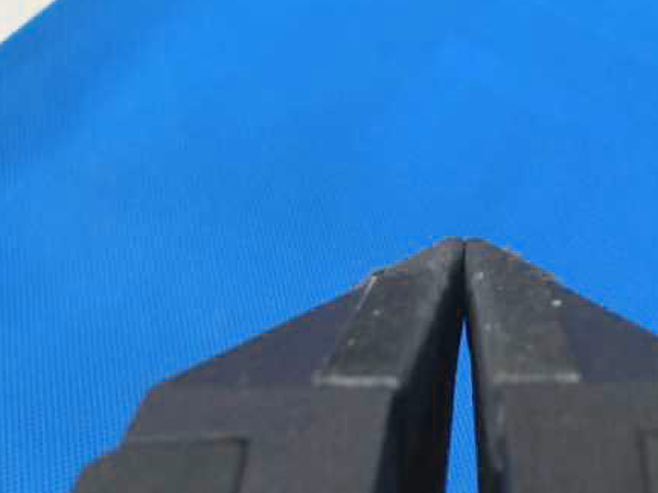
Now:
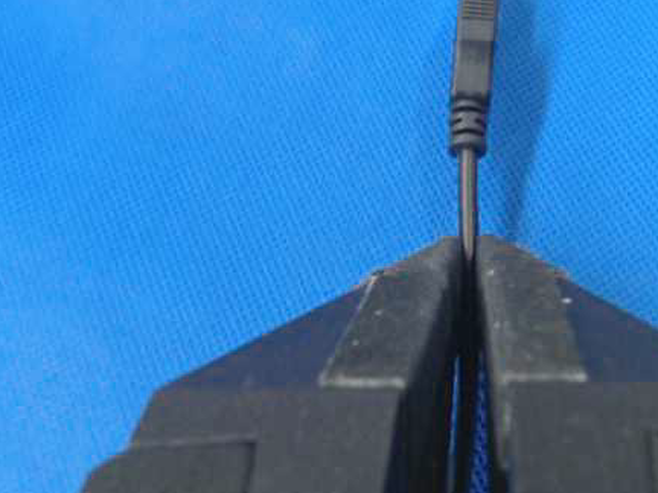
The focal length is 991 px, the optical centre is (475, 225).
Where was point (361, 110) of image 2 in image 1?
hidden
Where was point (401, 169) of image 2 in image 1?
hidden
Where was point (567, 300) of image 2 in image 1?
on the gripper
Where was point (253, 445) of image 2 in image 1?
on the gripper
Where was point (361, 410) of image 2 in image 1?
on the gripper
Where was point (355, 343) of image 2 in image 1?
on the gripper
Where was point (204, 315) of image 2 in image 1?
out of view
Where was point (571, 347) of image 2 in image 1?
on the gripper
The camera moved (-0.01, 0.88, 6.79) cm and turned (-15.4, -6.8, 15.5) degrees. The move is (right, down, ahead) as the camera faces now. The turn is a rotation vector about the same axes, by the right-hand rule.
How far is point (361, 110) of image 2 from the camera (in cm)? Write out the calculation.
In image 1: hidden, so can't triangulate
Depth ≈ 18.8 cm
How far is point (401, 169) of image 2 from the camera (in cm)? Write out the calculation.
In image 1: hidden, so can't triangulate
Depth ≈ 18.2 cm
